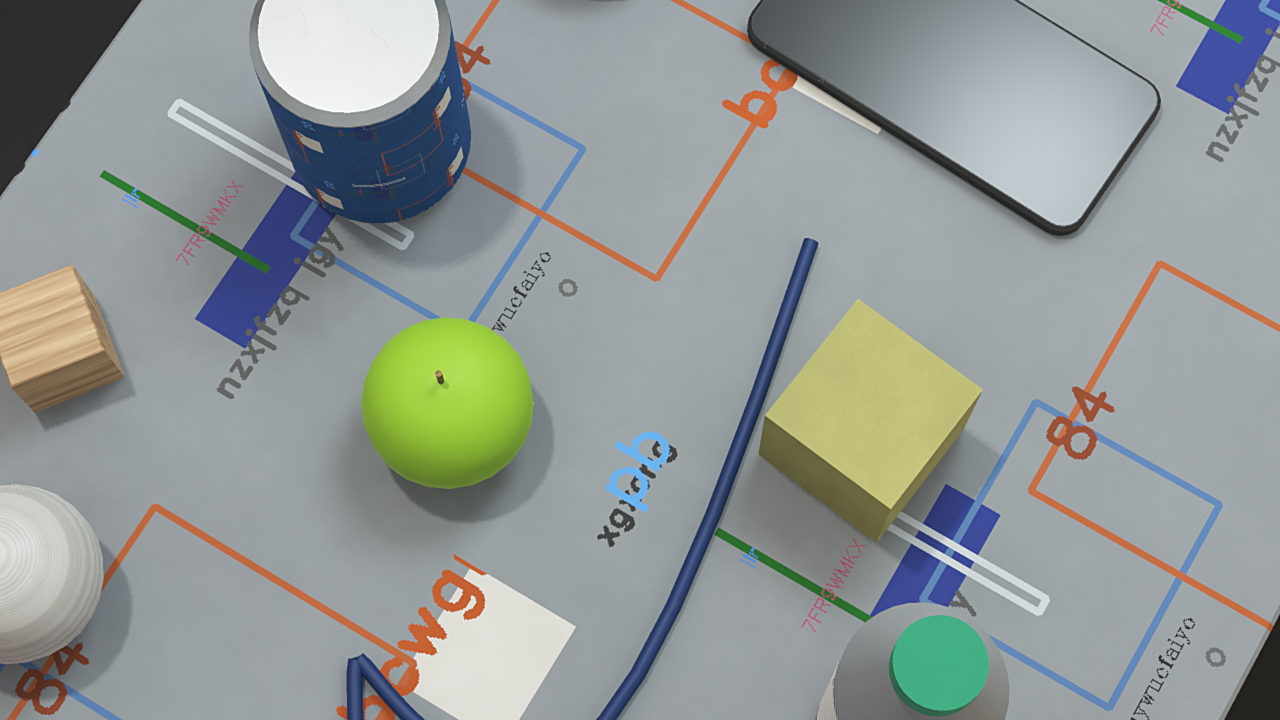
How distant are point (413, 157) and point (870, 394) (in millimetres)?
195

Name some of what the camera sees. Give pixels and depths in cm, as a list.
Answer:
- can [365,101]: 85.4 cm

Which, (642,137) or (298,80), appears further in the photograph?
(642,137)

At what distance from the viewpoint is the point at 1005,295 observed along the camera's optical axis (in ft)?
3.110

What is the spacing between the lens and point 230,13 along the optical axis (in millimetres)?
985

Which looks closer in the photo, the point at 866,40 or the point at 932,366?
the point at 932,366

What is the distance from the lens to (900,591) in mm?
913

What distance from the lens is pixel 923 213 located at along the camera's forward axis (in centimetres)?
95.8

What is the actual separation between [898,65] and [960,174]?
0.052 meters

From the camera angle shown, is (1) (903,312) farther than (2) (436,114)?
Yes

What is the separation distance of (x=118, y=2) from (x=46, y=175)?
108.7cm

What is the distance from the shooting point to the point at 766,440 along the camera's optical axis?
35.55 inches

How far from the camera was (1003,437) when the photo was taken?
93.1cm

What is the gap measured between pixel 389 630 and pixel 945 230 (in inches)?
10.77

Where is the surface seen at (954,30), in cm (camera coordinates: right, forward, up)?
(12.9, 97.2, 13.5)

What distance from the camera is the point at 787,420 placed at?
87.4cm

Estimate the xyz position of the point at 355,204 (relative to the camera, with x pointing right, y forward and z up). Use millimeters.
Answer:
(-112, 934, 61)

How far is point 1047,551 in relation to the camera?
0.918 meters
